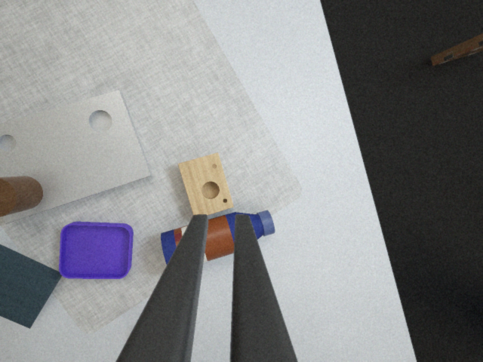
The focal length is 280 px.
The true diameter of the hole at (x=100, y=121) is 25 mm.
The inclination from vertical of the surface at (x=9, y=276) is 75°.
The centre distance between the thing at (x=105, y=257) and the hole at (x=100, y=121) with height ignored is 148 mm.
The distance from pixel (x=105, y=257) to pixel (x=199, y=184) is 143 mm.
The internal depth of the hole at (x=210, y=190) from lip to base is 15 mm.
